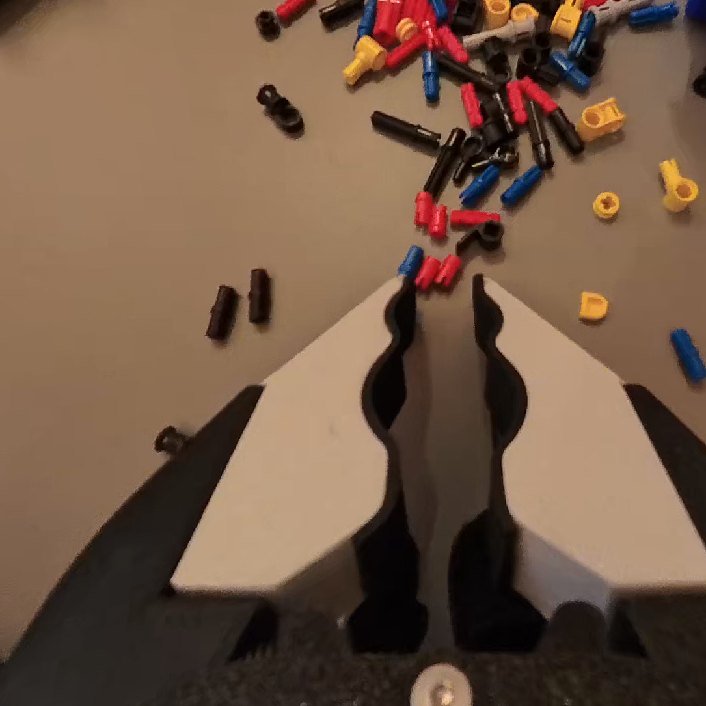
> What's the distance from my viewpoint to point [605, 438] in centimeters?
Its depth is about 7.8 centimetres.
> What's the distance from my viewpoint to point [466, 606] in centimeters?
Its depth is about 14.0 centimetres.
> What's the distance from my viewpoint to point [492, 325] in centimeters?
Its depth is about 11.4 centimetres.
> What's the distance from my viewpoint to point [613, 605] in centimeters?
Its depth is about 5.8 centimetres.
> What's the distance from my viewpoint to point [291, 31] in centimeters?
Its depth is about 18.5 centimetres.
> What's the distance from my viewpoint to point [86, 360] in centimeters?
Its depth is about 17.5 centimetres.
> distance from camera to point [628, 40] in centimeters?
16.2 centimetres, roughly.
